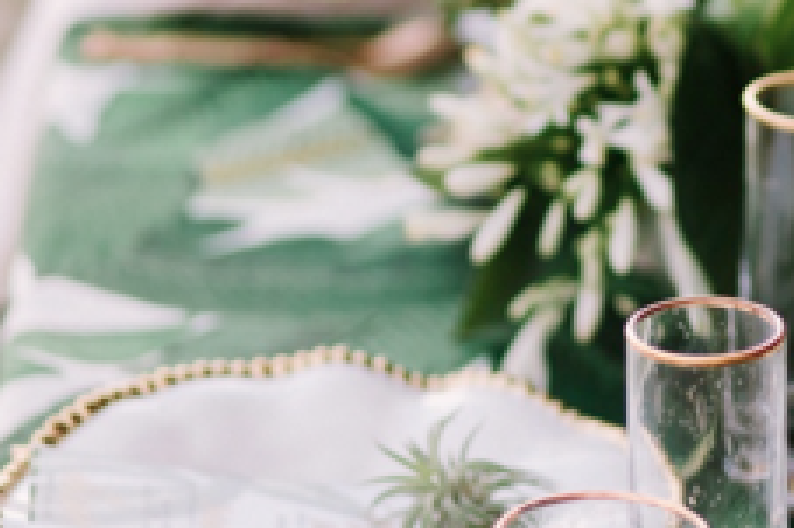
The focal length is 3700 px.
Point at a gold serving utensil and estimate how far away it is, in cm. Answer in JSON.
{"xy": [281, 47], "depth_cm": 219.5}
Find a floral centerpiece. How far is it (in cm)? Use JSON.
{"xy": [659, 85], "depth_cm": 180.3}
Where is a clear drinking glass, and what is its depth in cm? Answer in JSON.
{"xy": [725, 484], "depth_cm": 156.0}
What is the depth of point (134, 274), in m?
1.944
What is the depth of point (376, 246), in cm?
197.9
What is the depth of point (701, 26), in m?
1.818
